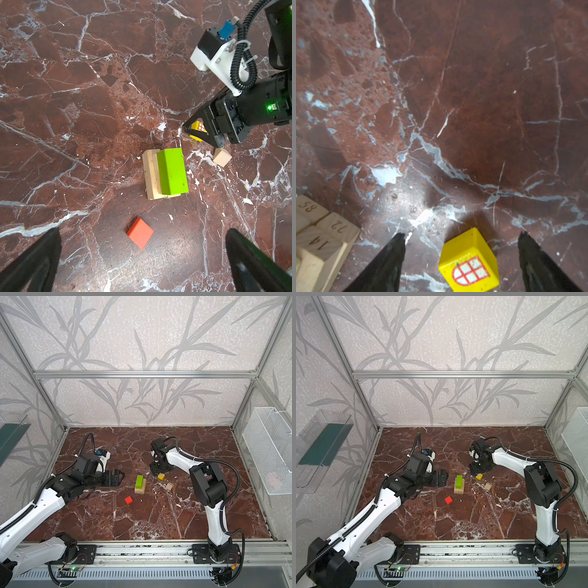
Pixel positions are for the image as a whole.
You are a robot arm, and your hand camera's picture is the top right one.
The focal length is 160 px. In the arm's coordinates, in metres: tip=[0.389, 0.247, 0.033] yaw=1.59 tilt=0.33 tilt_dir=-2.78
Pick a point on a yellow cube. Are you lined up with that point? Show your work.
Yellow cube: at (468, 260)
Where the gripper would land: (461, 217)
Error right in the image ≈ 0.006 m
Error up in the image ≈ -0.015 m
Image right, in the arm's axes = (cos(yaw), sin(yaw)) = (cos(1.59), sin(1.59)) = (-0.019, 1.000)
Image up, in the arm's axes = (-sin(yaw), cos(yaw)) = (-1.000, -0.019)
Move = error right × image right + error up × image up = 0.006 × (-0.019, 1.000) + (-0.015) × (-1.000, -0.019) = (0.015, 0.006) m
New position = tip + move = (0.389, 0.247) + (0.015, 0.006) = (0.404, 0.253) m
Distance to move = √(0.015² + 0.006²) = 0.016 m
Lined up (within 0.02 m)? 0.016 < 0.02, so yes
